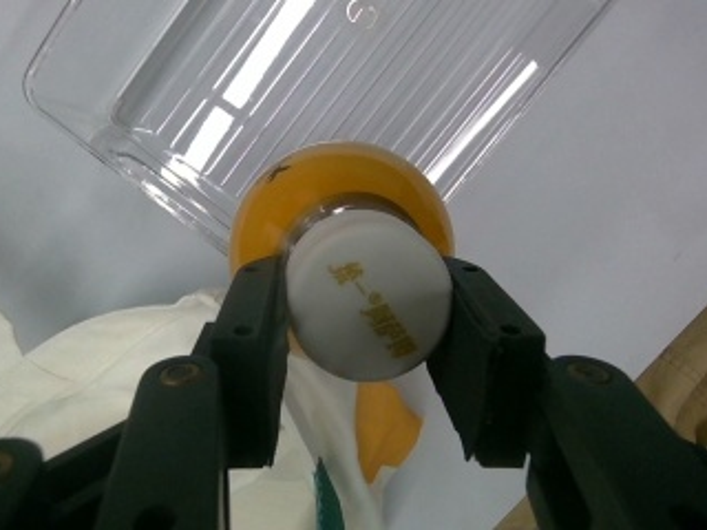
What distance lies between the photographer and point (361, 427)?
0.722 ft

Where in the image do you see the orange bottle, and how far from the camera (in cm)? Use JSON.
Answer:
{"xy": [341, 184], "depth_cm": 11.9}

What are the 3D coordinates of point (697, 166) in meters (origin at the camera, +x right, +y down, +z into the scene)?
(0.192, -0.055, 0.286)

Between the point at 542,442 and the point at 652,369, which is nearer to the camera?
the point at 542,442

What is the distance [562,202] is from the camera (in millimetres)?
280

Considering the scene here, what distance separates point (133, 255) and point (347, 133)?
0.136 meters

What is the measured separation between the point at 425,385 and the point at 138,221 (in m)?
0.191

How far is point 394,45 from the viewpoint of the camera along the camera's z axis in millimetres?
251

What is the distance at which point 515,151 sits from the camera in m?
0.270

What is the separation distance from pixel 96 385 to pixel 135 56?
0.552 ft

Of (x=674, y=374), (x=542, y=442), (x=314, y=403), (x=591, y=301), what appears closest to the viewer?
(x=542, y=442)

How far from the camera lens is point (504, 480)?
313mm

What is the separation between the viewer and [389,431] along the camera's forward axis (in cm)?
23.4

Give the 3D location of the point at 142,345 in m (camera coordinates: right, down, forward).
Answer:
(-0.100, 0.038, 0.219)

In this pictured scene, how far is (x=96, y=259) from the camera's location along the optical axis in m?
0.255

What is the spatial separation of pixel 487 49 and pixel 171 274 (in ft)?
0.687

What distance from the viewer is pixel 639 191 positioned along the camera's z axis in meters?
0.284

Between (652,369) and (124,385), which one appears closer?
(124,385)
